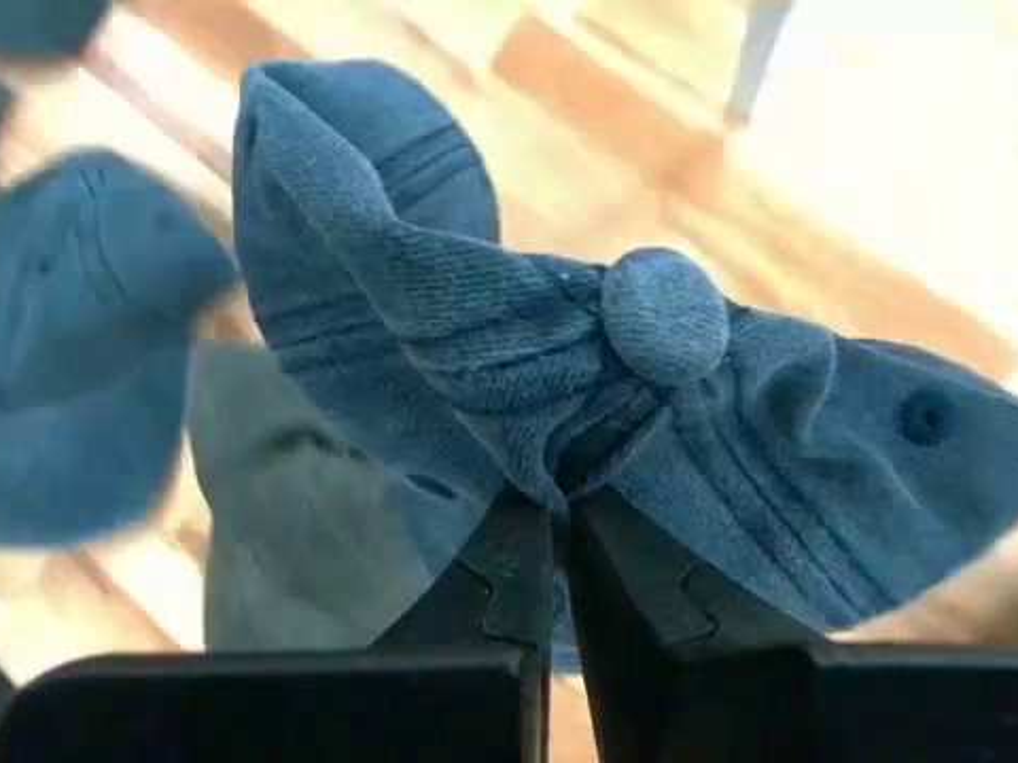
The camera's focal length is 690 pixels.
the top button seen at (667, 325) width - 1.9 centimeters
